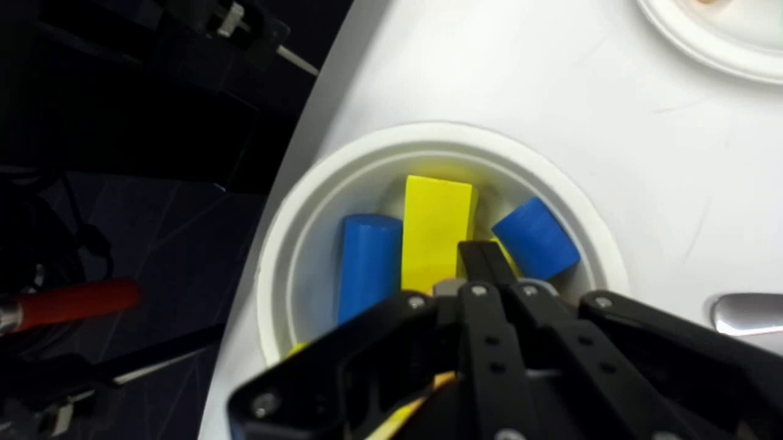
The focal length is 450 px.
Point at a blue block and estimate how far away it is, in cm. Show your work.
Location: (538, 238)
Edges: (514, 209), (558, 275)
Size in the image = √((558 − 514)² + (275 − 209)²) = 79 px
Real size ≈ 3.1 cm
Distance from the camera = focal length × real size ÷ size in the image = 450 × 3.1 ÷ 79 = 17.7 cm
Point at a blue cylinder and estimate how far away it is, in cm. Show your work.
Location: (370, 263)
Edges: (339, 269), (400, 271)
Size in the image = √((400 − 339)² + (271 − 269)²) = 61 px
Real size ≈ 2.9 cm
Distance from the camera = focal length × real size ÷ size in the image = 450 × 2.9 ÷ 61 = 21.4 cm
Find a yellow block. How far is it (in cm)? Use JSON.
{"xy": [435, 226], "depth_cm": 19.1}
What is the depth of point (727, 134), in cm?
20.3
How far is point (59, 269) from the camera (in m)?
0.36
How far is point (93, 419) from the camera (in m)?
0.21
